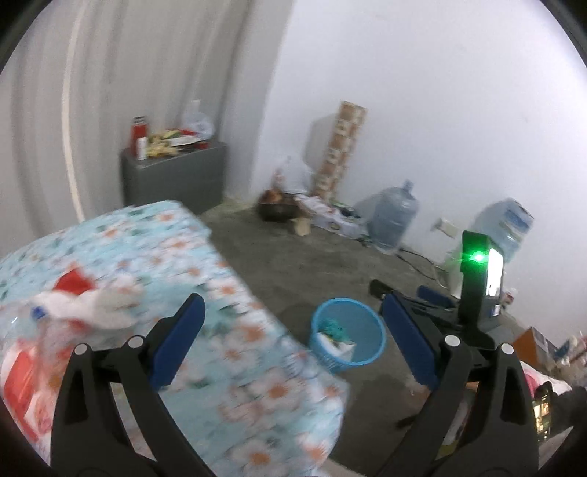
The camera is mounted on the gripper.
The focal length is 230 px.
Do you see a flowered cloth anywhere? Reply YES or NO. YES
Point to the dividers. no dividers in view
Estimate depth: point [192, 210]. A rough figure will do. Say it as you would aloud. one hundred sixteen centimetres
